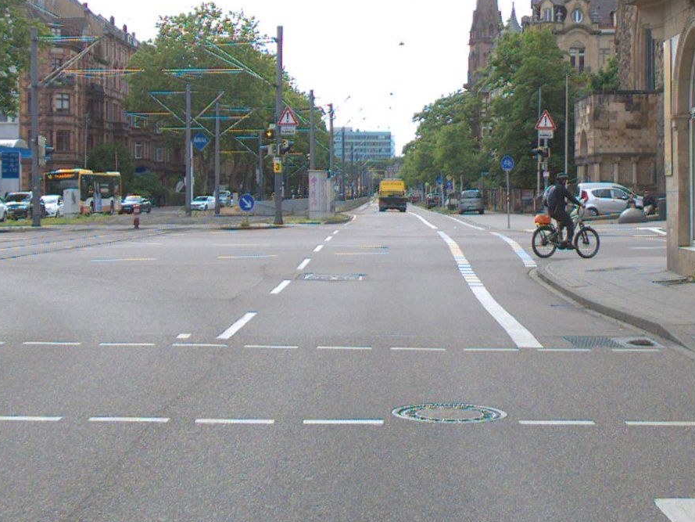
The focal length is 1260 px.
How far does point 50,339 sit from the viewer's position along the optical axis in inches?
501

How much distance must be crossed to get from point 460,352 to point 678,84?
10.5 meters

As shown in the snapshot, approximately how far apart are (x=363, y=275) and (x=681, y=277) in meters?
6.14

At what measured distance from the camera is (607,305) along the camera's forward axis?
1681 centimetres

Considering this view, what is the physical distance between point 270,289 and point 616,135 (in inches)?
2152

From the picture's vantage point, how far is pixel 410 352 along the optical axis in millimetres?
11826

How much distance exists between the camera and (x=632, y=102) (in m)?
71.1

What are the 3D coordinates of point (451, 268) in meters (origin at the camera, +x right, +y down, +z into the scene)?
(2.09, 0.13, 25.30)

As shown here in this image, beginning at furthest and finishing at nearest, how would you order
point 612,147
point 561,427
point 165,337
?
1. point 612,147
2. point 165,337
3. point 561,427

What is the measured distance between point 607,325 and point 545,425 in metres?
6.77

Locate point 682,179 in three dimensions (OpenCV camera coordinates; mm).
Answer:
(5583, -1288, 20765)

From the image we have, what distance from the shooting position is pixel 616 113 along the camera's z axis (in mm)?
71145

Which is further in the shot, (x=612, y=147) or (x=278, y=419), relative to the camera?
(x=612, y=147)

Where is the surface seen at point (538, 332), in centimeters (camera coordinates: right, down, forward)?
(206, 74, 1364)

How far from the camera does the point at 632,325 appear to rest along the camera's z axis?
14498mm

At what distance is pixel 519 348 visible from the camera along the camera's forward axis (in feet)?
39.9

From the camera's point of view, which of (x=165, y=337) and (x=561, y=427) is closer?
(x=561, y=427)

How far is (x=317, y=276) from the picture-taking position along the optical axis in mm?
22497

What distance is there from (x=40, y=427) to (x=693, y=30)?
14641mm

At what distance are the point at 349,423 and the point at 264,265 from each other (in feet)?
56.9

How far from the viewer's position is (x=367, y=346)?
12.3 meters

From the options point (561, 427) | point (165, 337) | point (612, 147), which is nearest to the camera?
point (561, 427)
